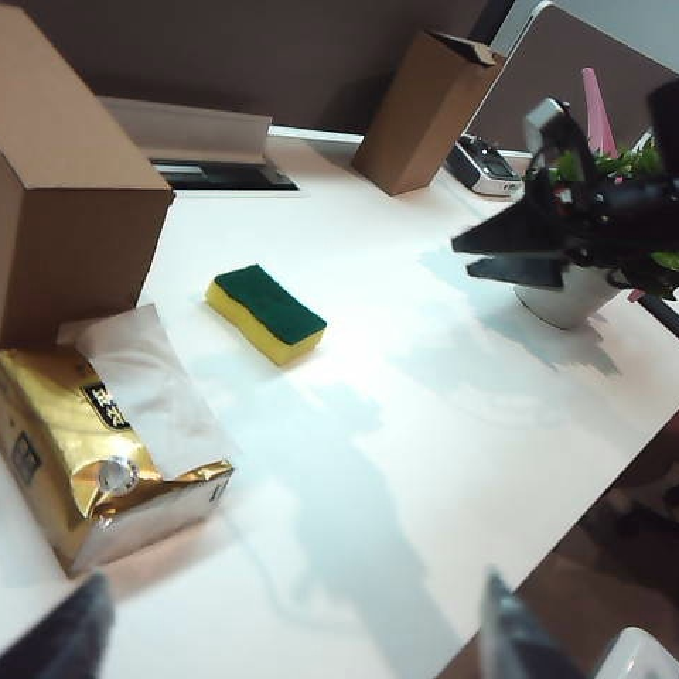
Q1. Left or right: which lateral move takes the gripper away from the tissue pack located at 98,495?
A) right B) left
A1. A

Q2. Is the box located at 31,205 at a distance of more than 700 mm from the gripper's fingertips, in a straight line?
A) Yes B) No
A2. B

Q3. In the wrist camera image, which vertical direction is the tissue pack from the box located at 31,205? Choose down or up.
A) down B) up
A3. A

